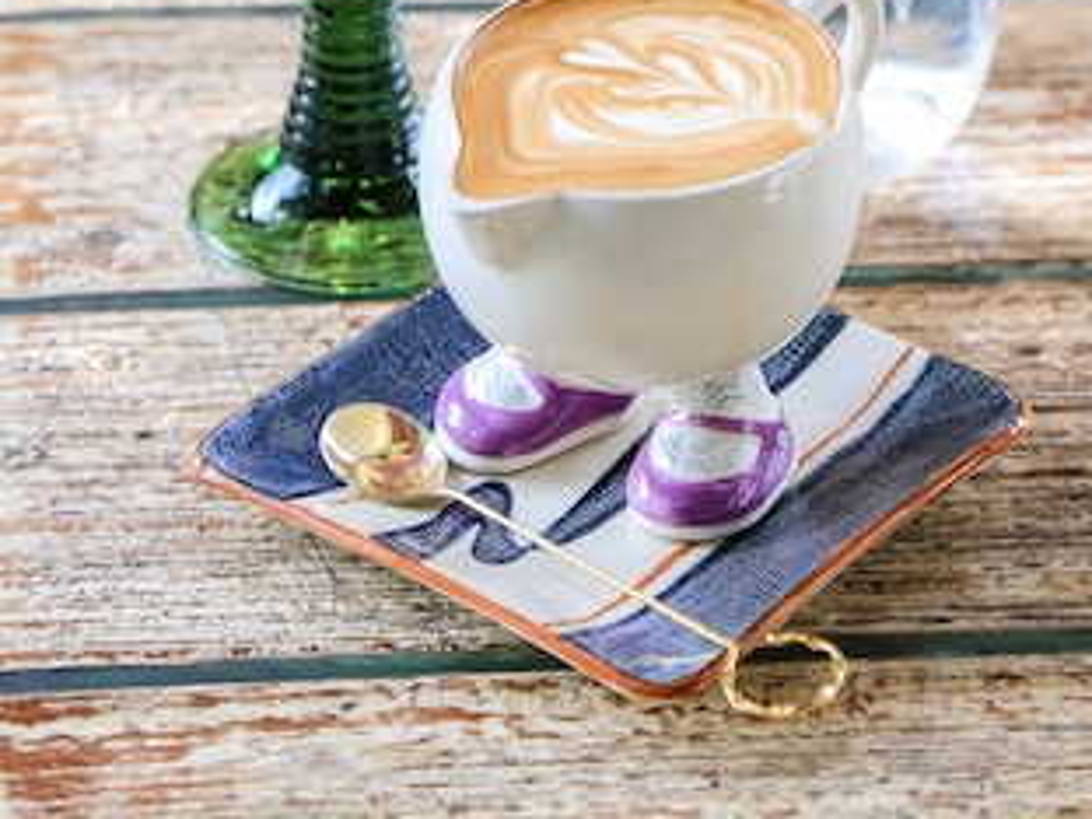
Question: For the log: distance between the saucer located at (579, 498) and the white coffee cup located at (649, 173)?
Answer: 0.073 m.

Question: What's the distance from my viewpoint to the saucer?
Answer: 0.909 m.

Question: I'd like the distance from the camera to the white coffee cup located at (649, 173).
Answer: 0.884 m.

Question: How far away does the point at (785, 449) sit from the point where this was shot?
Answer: 0.917 m.

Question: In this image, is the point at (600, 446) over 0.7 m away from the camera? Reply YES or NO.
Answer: YES.

